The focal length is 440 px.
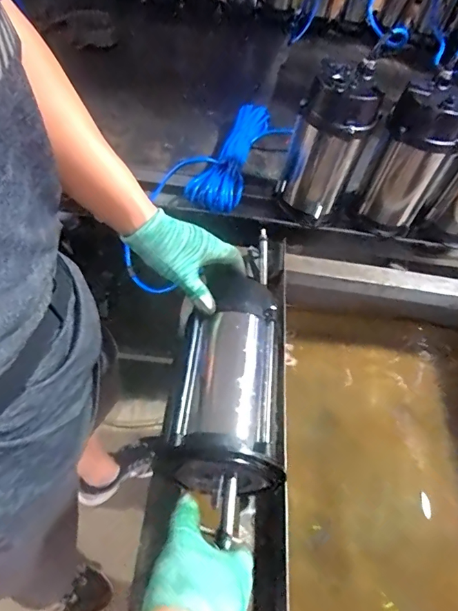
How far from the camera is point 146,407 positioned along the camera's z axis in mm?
1396

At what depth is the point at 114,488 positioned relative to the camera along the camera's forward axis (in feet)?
3.823

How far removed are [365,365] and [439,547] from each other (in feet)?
1.004

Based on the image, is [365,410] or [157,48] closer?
[365,410]

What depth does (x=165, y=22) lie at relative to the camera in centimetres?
139.5

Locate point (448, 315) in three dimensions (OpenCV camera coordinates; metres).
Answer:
(0.404, 0.018, 0.815)

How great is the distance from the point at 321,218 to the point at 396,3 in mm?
1001

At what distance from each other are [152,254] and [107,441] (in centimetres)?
92.7

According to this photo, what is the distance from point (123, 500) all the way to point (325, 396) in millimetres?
713

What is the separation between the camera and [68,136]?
469mm

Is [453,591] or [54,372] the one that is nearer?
[54,372]

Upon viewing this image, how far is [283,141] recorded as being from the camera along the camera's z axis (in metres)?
0.967

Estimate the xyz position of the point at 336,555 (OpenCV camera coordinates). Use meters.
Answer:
(0.165, 0.382, 0.678)

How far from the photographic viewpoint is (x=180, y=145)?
3.108 ft

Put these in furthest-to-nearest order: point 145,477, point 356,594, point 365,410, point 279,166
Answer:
point 145,477 → point 279,166 → point 365,410 → point 356,594

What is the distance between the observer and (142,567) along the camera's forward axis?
0.479 meters

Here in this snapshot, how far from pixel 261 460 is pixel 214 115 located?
0.891m

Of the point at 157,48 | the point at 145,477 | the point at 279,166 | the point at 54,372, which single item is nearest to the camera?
the point at 54,372

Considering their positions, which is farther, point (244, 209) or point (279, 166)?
point (279, 166)

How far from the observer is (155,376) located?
144.4 centimetres

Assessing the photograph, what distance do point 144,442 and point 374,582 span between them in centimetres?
77.2

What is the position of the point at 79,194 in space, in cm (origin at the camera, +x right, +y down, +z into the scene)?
(-16.7, -12.5, 49.7)

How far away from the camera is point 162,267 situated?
53.2 cm
